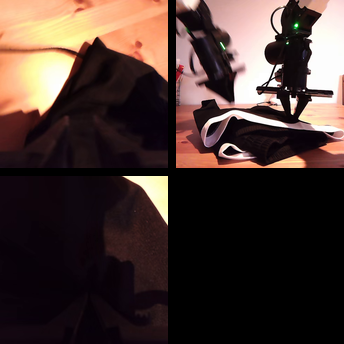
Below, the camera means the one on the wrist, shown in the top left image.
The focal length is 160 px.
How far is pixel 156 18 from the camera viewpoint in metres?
0.304

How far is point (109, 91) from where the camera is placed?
0.251 metres

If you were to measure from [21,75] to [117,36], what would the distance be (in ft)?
0.542

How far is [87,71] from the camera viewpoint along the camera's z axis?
0.243 metres

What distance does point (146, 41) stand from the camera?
0.291m

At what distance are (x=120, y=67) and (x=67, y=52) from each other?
9.0 cm

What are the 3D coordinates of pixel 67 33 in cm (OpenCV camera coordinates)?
(-2.5, -7.6, 23.7)

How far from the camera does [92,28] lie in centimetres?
25.4

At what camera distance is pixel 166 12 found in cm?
31.4

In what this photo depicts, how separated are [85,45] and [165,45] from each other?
0.532 feet

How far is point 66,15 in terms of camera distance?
239 mm

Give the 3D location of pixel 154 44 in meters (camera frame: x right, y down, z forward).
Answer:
(0.128, -0.072, 0.297)

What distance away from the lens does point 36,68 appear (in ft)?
0.709

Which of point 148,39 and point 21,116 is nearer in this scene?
point 21,116

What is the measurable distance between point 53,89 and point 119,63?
0.114 metres

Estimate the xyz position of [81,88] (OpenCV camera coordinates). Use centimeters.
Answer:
(-0.3, 0.7, 23.6)

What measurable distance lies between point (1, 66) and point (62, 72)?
80 mm

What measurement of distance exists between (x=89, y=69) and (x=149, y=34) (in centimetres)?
13.7

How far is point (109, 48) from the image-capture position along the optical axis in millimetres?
262

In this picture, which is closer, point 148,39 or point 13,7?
point 13,7
